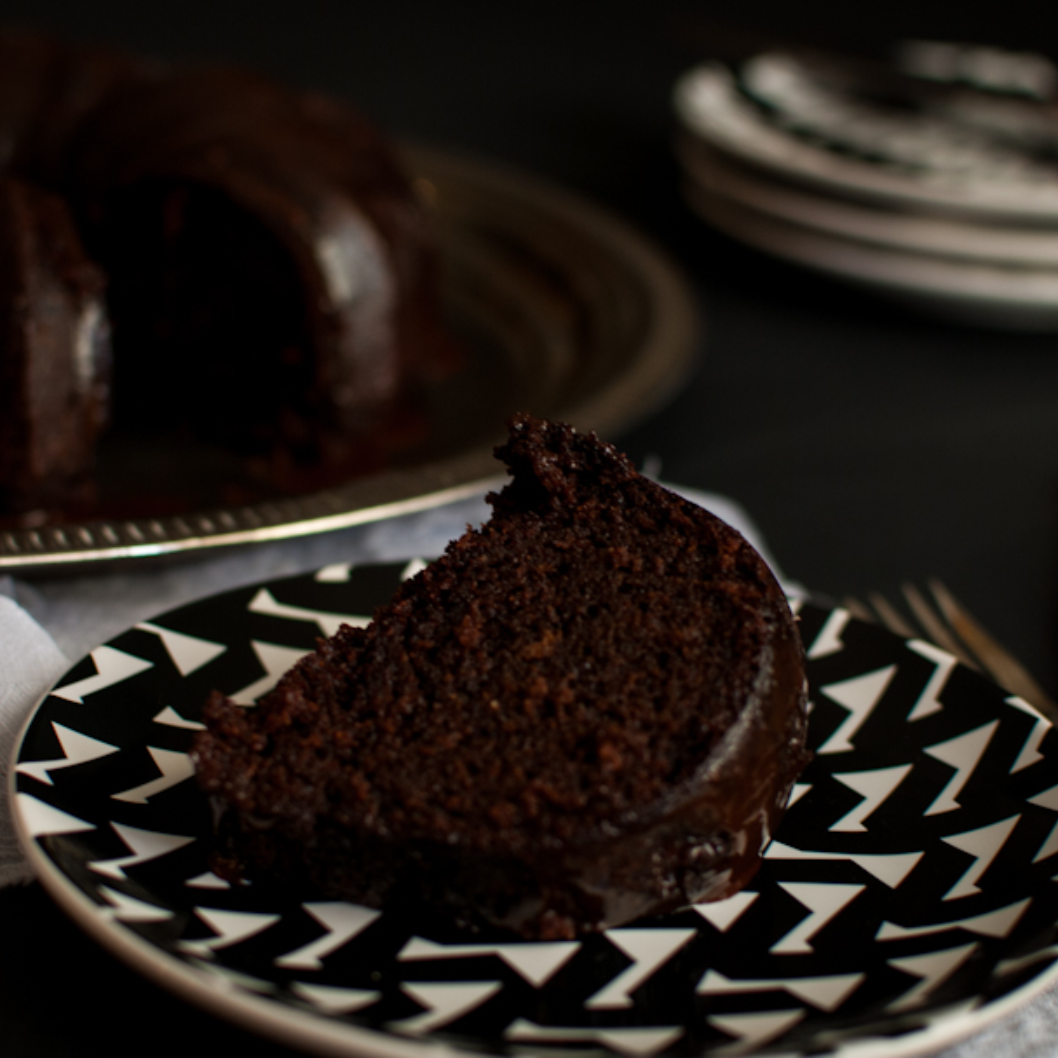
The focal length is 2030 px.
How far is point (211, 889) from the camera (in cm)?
32.9
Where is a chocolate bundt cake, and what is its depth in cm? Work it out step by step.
Location: (534, 717)
Edges: (220, 842), (790, 612)
Size in pixels = √((790 - 220)² + (842 - 612)²) = 615 px
Real size ≈ 10.3 cm
Depth = focal length · real size / size in pixels = 2030 · 10.3 / 615 = 34.0 cm
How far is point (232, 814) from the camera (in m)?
0.330
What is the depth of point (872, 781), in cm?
36.4
